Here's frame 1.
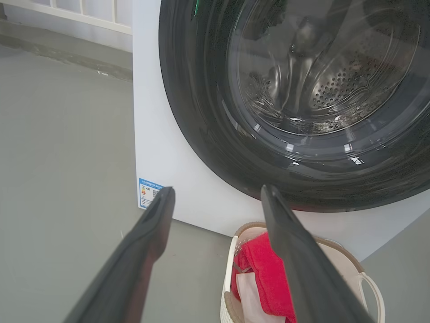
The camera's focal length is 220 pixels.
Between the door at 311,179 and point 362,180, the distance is 7.9 cm.
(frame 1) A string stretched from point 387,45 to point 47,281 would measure 74.7 cm.
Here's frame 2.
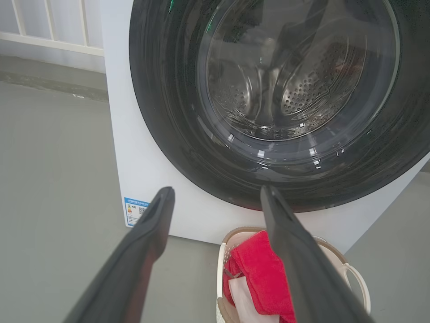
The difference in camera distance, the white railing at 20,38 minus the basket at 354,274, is 63.3 cm.
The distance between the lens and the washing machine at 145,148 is 45.3 cm.
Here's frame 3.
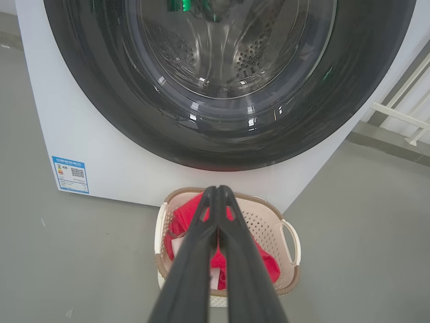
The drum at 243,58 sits 38.6 cm from the camera.
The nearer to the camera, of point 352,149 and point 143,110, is point 143,110.
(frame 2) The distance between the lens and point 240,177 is 42.7 cm.
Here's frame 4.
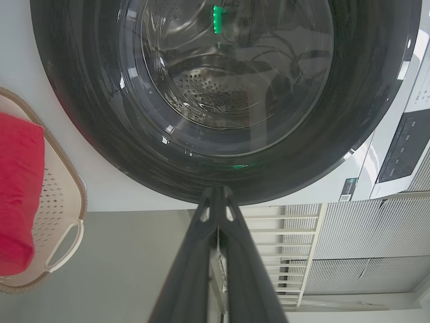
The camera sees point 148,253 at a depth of 104.5 cm.
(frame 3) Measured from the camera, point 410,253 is 76.0 cm away.
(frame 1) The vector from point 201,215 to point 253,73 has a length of 36.7 cm.
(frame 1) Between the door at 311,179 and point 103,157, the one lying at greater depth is point 103,157.
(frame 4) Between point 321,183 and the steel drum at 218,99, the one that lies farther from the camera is point 321,183.
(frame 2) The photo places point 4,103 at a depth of 104.2 cm.
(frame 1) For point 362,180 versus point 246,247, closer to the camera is point 362,180.
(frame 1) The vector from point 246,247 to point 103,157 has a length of 56.8 cm.
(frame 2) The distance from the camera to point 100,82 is 116.3 cm.
